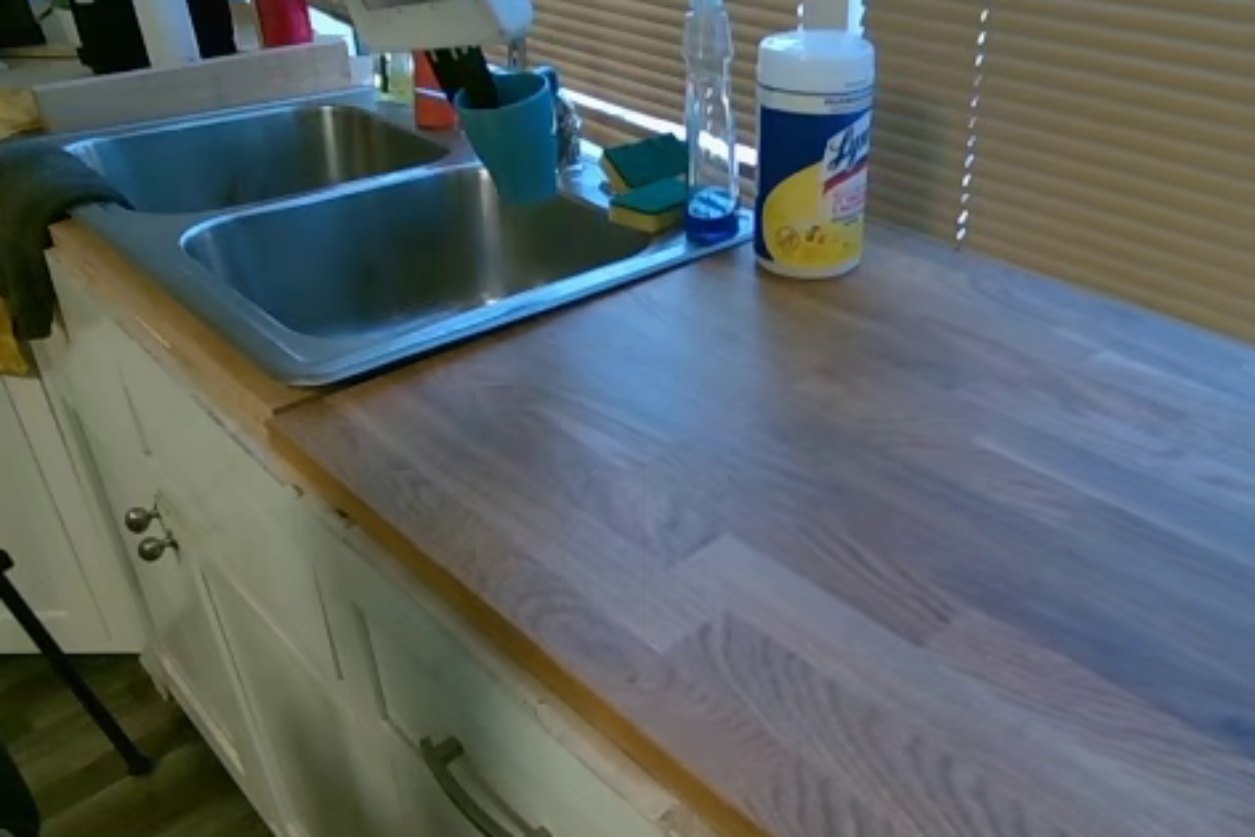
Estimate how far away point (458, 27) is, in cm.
85.5
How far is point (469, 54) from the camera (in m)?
0.890
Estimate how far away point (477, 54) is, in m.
0.899
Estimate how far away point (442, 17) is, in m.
0.858
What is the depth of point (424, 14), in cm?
87.0
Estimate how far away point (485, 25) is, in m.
0.834
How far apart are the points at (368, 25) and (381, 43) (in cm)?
1.9
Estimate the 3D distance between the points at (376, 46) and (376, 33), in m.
0.015
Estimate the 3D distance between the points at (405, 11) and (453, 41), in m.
0.054
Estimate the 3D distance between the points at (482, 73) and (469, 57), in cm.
2.2
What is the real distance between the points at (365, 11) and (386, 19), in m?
0.027
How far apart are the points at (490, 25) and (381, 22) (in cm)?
14.3
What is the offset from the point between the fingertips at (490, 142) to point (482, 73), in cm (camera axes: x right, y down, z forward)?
0.3, -4.9, -4.4
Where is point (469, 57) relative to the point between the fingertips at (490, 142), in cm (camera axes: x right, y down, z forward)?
-0.4, -5.6, -6.3
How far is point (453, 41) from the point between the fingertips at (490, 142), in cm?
10.5
